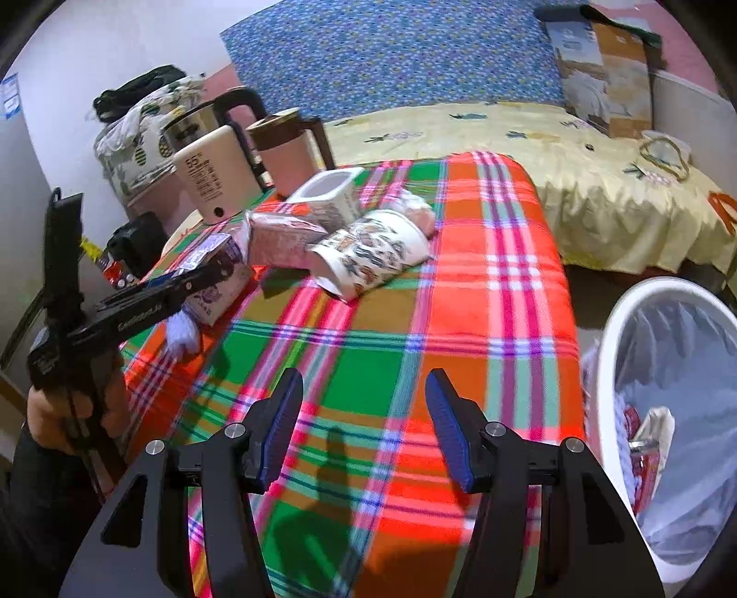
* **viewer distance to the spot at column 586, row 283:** 0.541 m.
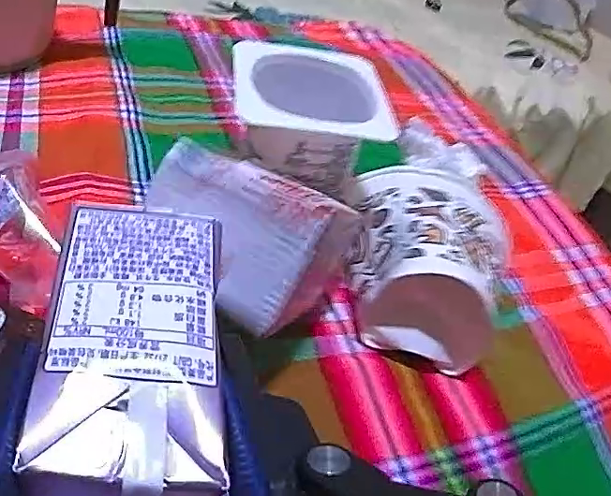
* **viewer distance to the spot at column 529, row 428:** 0.201 m.
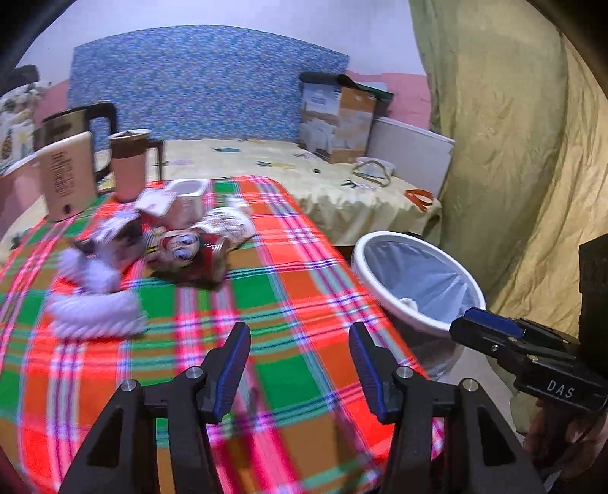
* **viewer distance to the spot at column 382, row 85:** 1.200 m.
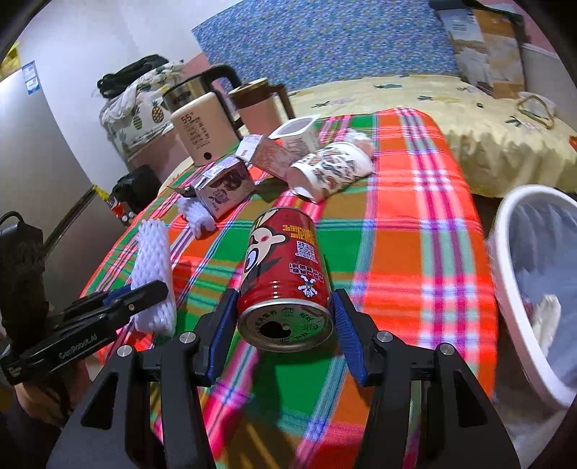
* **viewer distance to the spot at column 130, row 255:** 0.313 m.
